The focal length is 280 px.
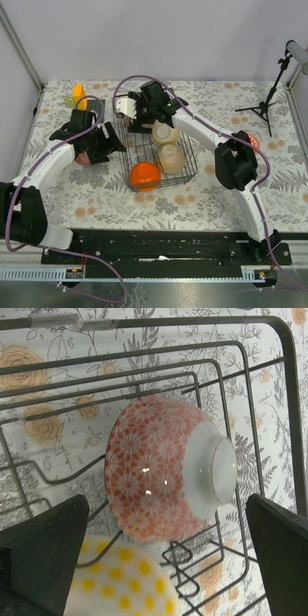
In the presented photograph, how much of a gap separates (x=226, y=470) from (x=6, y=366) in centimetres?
18.0

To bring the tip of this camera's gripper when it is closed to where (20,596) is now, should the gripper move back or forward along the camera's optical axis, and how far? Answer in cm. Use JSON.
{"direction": "back", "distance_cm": 6.5}

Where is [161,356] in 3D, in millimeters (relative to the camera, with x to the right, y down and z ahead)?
(7, -103, 271)

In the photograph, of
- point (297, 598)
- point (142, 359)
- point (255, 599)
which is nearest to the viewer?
point (297, 598)

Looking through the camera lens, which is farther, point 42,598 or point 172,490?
point 172,490

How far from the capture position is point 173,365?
10.93 inches

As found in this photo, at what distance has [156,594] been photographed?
7.17 inches

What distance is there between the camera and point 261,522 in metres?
0.121

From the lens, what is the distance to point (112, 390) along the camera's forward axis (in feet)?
0.826

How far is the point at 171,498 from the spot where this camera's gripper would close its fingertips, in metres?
0.023

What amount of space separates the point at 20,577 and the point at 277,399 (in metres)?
0.356

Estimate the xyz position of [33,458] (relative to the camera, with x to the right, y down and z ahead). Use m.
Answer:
(-0.097, -0.003, 0.228)

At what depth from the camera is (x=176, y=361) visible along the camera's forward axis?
0.279 meters

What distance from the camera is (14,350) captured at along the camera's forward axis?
214 mm

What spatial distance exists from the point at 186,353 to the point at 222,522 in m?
0.198

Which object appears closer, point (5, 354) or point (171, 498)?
point (171, 498)

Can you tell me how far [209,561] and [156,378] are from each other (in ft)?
0.722

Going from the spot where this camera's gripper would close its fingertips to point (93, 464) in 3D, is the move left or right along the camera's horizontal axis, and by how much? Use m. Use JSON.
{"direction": "left", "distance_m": 0.061}

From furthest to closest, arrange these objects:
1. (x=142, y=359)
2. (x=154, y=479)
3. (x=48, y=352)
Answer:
1. (x=142, y=359)
2. (x=48, y=352)
3. (x=154, y=479)

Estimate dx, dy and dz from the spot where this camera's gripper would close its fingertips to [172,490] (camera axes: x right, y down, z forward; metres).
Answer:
(0.004, -0.002, 0.022)

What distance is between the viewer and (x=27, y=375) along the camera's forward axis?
22.0 cm

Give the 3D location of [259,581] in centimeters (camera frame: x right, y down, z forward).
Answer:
(14.8, 16.7, 37.8)

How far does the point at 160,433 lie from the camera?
174mm

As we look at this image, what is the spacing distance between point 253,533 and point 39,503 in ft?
0.573

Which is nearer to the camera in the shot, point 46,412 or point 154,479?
point 154,479

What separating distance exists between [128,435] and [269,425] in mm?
243

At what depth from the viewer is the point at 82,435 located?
24.4cm
